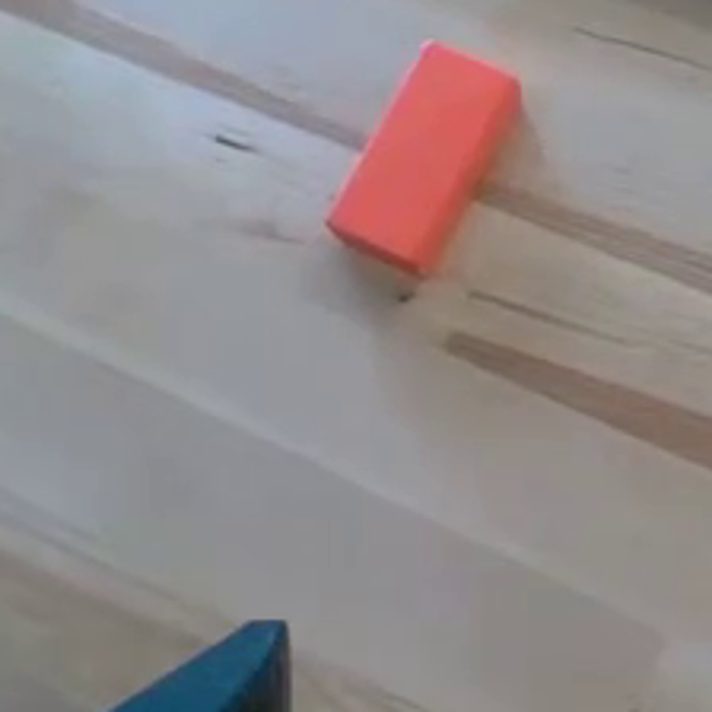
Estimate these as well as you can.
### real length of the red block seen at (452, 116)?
I'd put the red block seen at (452, 116) at 6.3cm.

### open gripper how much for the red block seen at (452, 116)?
Around 3.2cm across.

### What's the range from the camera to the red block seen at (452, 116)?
Around 28.7cm.

